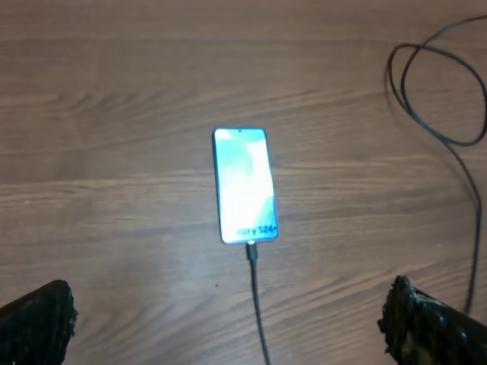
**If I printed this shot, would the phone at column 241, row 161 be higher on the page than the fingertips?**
Yes.

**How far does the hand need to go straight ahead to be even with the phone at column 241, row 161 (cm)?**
Around 34.6 centimeters forward.

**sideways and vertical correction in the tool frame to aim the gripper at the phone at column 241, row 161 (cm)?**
The gripper should go 0.9 centimeters right and 10.0 centimeters down.

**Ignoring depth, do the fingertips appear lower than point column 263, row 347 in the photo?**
No.

